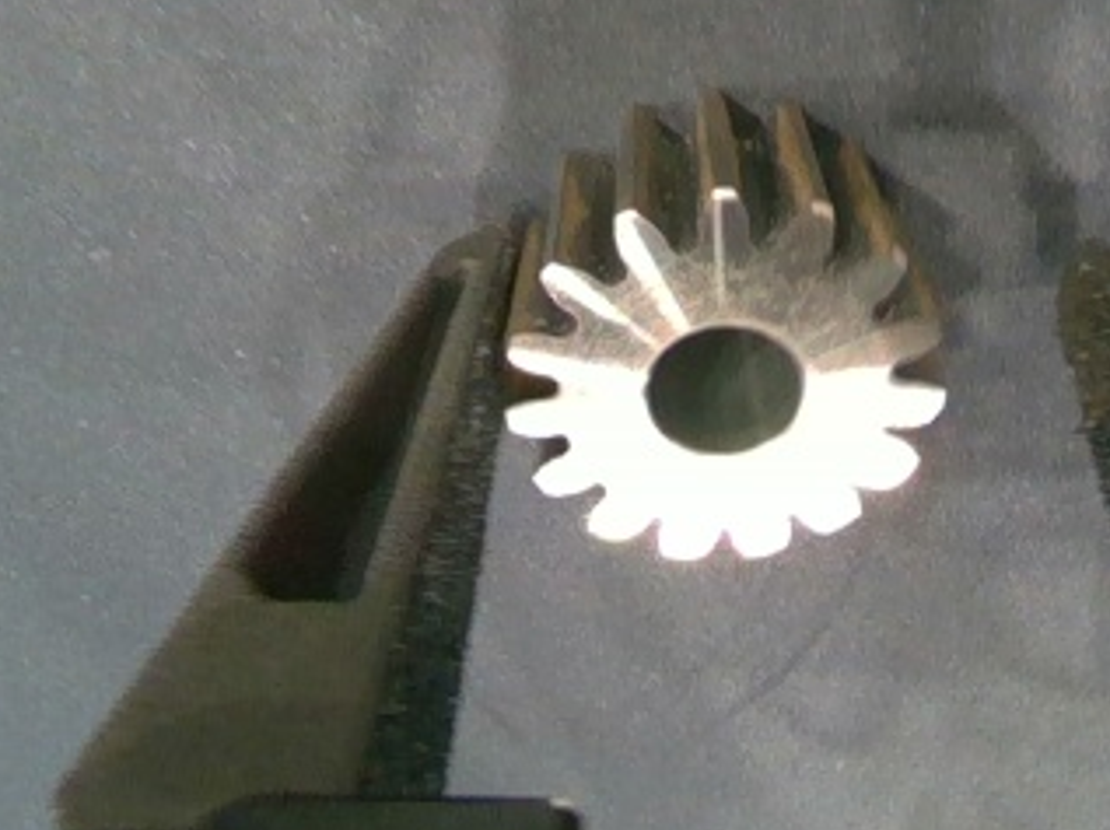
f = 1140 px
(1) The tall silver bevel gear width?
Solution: 4.3 cm
